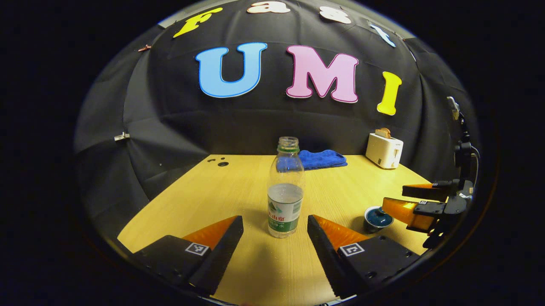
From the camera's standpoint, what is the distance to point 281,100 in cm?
52.6

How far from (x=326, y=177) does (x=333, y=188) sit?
0.082 meters

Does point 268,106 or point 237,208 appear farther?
point 268,106

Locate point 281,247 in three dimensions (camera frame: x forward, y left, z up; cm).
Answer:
(20.9, -1.6, -20.3)

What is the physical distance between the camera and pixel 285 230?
8.56 inches

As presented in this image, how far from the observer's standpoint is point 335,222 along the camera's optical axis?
0.860 ft

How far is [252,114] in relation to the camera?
0.553 meters

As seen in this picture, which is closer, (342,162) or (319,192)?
(319,192)

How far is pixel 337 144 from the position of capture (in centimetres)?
63.0

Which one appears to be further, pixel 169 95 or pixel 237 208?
pixel 169 95

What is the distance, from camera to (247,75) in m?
0.458

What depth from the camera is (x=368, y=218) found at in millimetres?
208

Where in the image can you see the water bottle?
[285, 191]

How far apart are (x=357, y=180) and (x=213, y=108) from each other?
0.682 metres

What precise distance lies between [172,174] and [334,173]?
0.790 m

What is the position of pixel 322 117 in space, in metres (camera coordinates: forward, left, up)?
(0.563, -0.223, 0.193)

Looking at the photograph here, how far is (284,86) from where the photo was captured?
494 mm

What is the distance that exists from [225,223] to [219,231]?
0.018 metres
